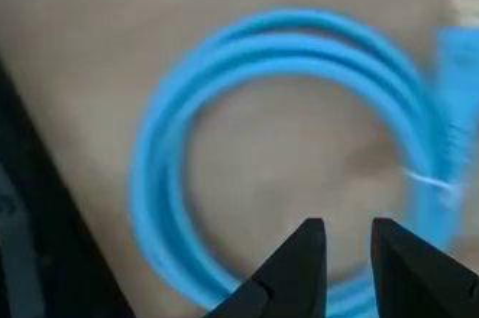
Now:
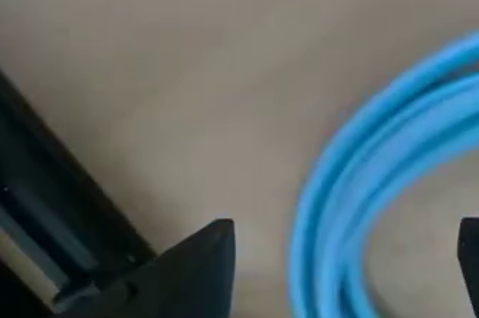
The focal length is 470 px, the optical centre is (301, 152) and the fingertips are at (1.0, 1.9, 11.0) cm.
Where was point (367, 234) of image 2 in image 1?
[181, 142]
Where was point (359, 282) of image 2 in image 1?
[177, 181]
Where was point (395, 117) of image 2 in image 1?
[197, 61]
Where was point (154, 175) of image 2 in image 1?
[61, 91]
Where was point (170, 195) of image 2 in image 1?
[71, 108]
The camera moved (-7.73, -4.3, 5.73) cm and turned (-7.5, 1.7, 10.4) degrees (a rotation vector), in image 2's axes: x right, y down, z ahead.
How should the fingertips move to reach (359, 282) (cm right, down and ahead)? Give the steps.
In image 1: (177, 181)
Lens distortion: small
Without the rotation = (177, 181) rotated by (7.5, -1.7, -10.4) degrees = (164, 143)
Parallax in x = 164 - 359 = -195 px
Pixels from centre = 164 - 301 = -137 px
Depth = (focal length * move right - pixels from centre * move ahead) / parallax = (470 * (-7.73) - (-137) * 5.73) / (-195) = (-3633.1 - (-785.01)) / (-195) = -2848.09 / (-195) = 14.6 cm
Right of the camera = (x - centre x) * depth / focal length = (359 - 301) * 14.6 / 470 = 1.8 cm
Down from the camera = (y - centre y) * depth / focal length = (282 - 152) * 14.6 / 470 = 4.0 cm
Offset = (right, down, depth) - fingertips = (1.8, 4.0, 14.6) - (1.0, 1.9, 11.0) = (0.8, 2.1, 3.6) cm
Is that point where the fingertips would close? no
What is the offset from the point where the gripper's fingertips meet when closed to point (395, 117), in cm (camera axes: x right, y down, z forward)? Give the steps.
In image 1: (197, 61)
Lens distortion: small
Without the rotation = (197, 61) rotated by (7.5, -1.7, -10.4) degrees = (158, 17)
Parallax in x = 158 - 395 = -237 px
Pixels from centre = 158 - 301 = -143 px
Depth = (focal length * move right - pixels from centre * move ahead) / parallax = (470 * (-7.73) - (-143) * 5.73) / (-237) = (-3633.1 - (-819.39)) / (-237) = -2813.71 / (-237) = 11.9 cm
Right of the camera = (x - centre x) * depth / focal length = (395 - 301) * 11.9 / 470 = 2.4 cm
Down from the camera = (y - centre y) * depth / focal length = (117 - 152) * 11.9 / 470 = -0.9 cm
Offset = (right, down, depth) - fingertips = (2.4, -0.9, 11.9) - (1.0, 1.9, 11.0) = (1.4, -2.8, 0.9) cm
Is that point where the fingertips would close? no
